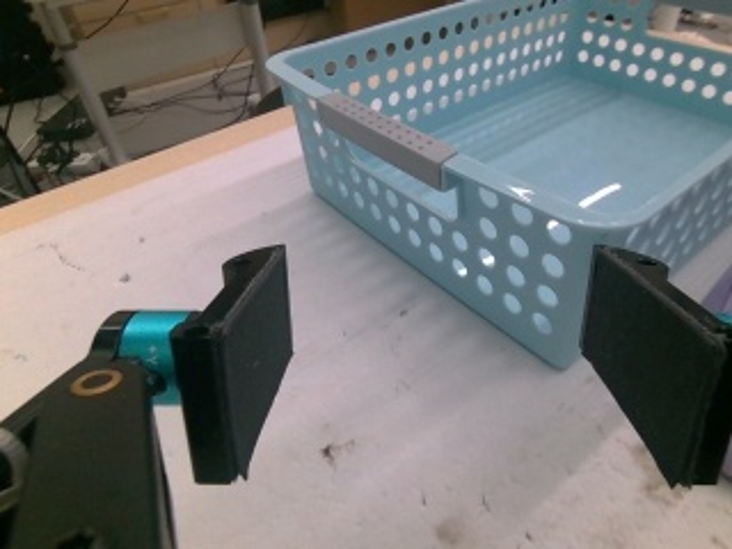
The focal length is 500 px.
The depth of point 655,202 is 5.8 in.
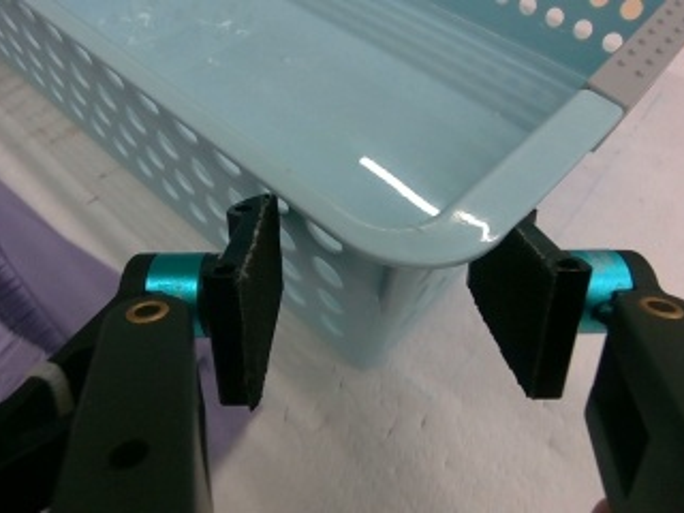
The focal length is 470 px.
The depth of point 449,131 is 8.5 in.
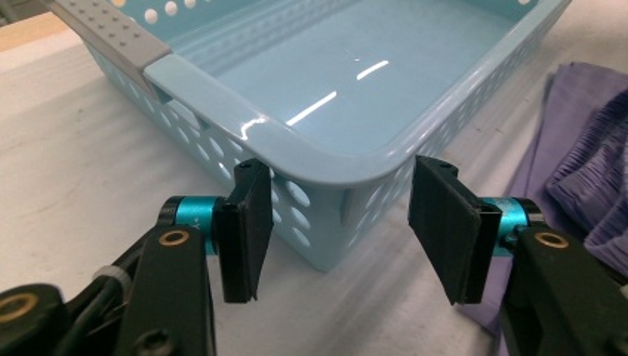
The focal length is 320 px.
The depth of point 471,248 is 2.9 in.
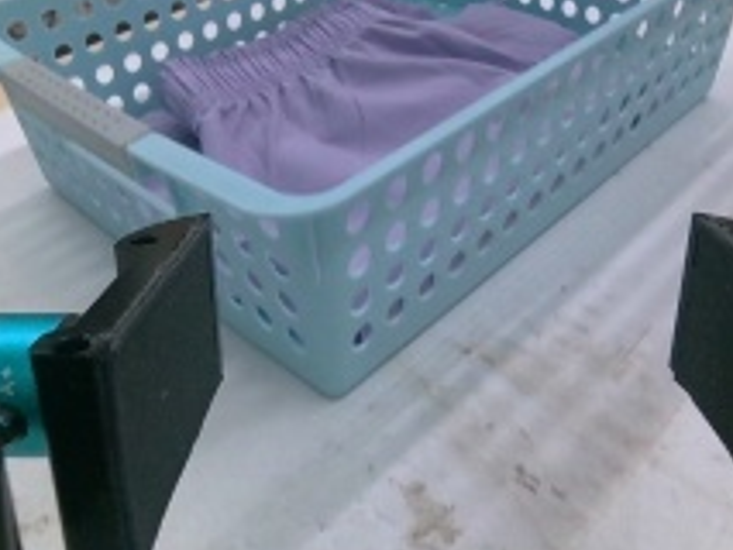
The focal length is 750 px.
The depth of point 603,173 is 12.3 in.
